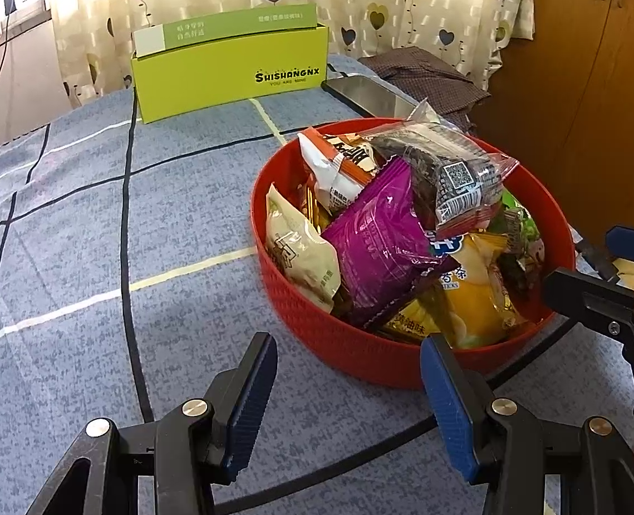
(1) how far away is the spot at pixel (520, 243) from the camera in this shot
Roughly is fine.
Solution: Its depth is about 19 centimetres.
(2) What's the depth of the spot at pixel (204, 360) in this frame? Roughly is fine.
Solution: The spot at pixel (204, 360) sits about 19 centimetres away.
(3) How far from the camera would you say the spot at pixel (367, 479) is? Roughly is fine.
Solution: 14 centimetres from the camera.
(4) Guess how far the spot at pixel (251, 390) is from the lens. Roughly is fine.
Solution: Looks like 9 centimetres.
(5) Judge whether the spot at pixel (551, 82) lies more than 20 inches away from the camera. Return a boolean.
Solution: true
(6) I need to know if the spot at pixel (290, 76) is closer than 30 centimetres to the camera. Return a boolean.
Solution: false
